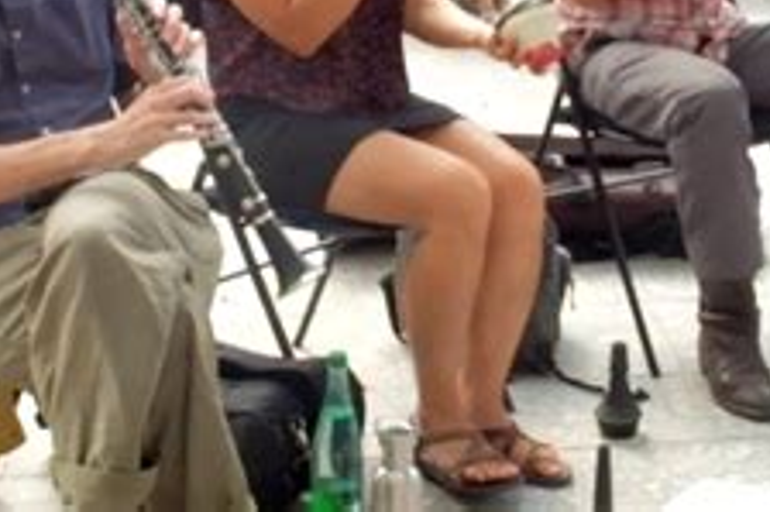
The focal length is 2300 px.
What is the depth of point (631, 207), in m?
5.047
